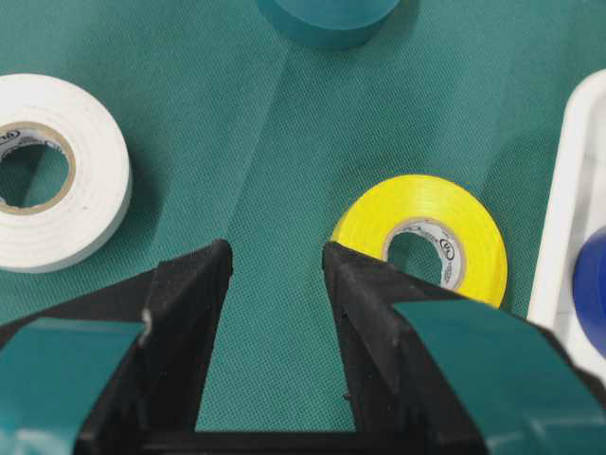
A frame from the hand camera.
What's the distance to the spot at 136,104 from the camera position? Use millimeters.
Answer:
264mm
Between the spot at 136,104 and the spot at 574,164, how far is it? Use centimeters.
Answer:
18.3cm
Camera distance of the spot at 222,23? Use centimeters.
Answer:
27.9cm
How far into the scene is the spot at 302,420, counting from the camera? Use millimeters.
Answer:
250mm
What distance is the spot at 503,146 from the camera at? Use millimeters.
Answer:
293mm
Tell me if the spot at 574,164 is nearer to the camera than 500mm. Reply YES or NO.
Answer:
YES
